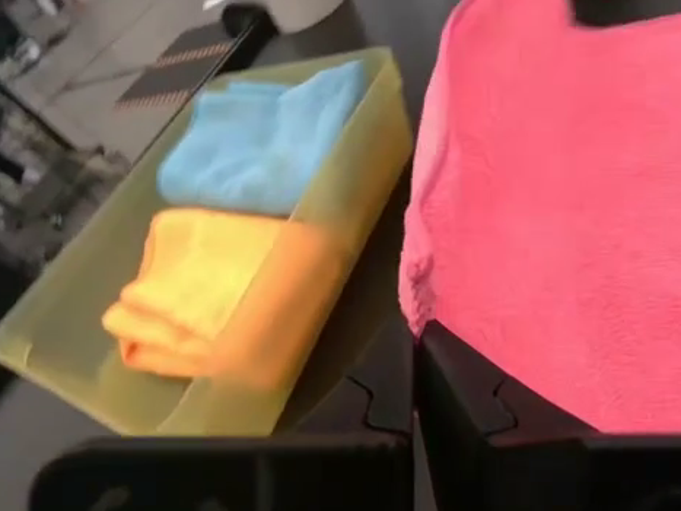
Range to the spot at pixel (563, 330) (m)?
The depth is 0.19 m.
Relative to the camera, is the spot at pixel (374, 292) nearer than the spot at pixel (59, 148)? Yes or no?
yes
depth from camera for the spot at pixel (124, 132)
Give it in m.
Depth: 2.73 m.
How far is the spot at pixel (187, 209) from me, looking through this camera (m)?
Maybe 0.33 m.
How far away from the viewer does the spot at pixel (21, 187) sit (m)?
Close to 2.78 m.
